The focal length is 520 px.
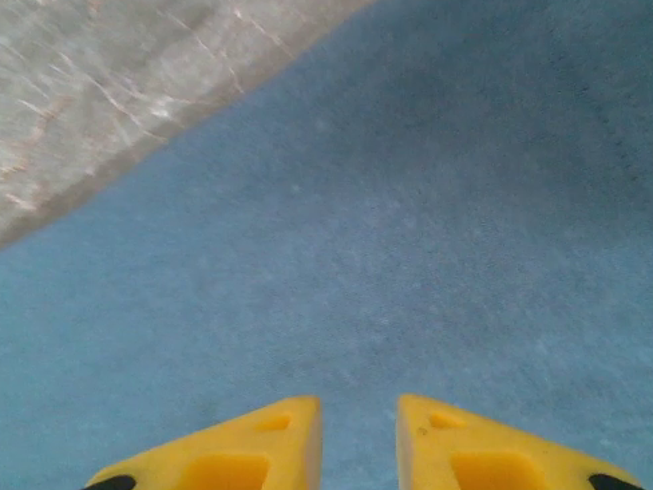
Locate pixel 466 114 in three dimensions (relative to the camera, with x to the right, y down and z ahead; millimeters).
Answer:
(33, -31, 120)

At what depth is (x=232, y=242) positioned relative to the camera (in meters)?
0.154

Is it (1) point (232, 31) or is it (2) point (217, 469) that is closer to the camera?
(2) point (217, 469)

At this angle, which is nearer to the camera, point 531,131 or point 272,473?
point 272,473

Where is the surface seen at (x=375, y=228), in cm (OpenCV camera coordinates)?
(1.3, -0.5, 13.8)

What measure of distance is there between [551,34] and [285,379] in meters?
0.122

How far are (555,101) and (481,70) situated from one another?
1.8 centimetres

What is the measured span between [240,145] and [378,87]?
0.041 meters

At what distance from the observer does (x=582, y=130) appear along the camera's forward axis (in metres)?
0.114

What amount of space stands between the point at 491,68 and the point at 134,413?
167 millimetres

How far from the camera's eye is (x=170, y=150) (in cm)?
14.9

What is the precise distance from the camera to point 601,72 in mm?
108

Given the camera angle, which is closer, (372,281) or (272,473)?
(272,473)

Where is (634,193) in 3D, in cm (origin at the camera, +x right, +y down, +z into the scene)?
(7.1, -1.2, 11.5)

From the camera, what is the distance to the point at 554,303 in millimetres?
131

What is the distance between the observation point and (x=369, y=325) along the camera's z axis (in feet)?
0.493

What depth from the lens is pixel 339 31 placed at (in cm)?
12.2

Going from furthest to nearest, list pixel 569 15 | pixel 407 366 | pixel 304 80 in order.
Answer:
pixel 407 366 > pixel 304 80 > pixel 569 15

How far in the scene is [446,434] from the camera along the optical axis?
0.074 meters

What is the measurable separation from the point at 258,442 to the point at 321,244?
0.076 meters

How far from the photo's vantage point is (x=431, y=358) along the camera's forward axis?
14.8 cm

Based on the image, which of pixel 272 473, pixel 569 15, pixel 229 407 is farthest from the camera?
pixel 229 407

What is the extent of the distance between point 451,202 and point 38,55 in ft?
0.405
